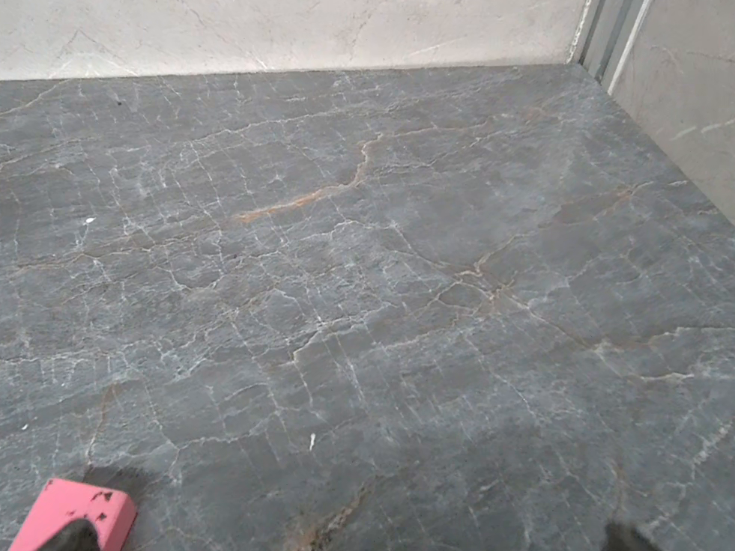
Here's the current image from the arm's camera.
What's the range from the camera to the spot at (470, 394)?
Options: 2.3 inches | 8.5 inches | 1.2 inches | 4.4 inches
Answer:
8.5 inches
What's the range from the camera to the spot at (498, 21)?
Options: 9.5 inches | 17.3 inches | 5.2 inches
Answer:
17.3 inches
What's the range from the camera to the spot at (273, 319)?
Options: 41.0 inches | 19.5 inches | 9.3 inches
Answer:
9.3 inches
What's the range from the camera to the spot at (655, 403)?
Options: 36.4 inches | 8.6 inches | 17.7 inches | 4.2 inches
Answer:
8.6 inches
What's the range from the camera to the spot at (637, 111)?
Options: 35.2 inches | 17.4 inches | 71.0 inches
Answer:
17.4 inches
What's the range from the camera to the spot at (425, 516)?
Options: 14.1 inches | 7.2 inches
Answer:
7.2 inches
